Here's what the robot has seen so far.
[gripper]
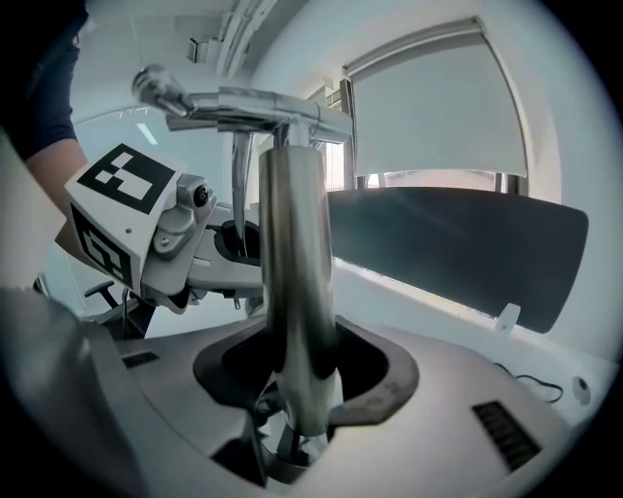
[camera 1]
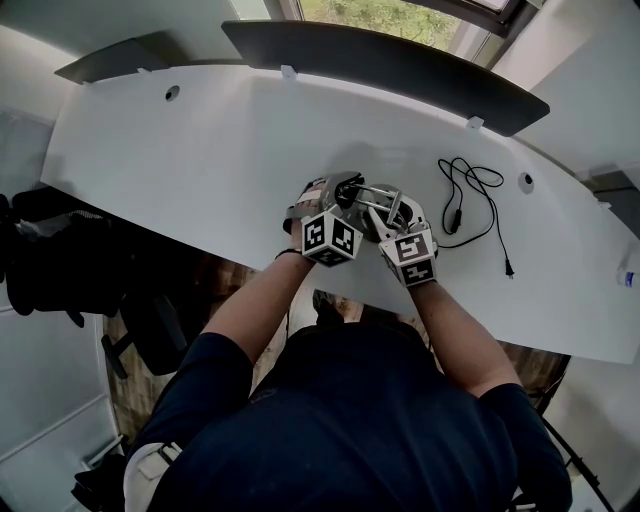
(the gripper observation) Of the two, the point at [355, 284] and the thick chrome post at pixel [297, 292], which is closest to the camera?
the thick chrome post at pixel [297, 292]
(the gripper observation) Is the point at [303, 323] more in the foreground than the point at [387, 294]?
yes
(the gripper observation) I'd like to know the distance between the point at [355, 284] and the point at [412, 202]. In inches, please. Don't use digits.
ten inches
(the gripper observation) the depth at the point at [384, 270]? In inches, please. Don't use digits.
fifteen inches
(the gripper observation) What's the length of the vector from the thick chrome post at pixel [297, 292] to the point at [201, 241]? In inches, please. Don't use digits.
four inches
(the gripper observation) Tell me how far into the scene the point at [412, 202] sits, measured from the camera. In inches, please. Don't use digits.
eleven inches
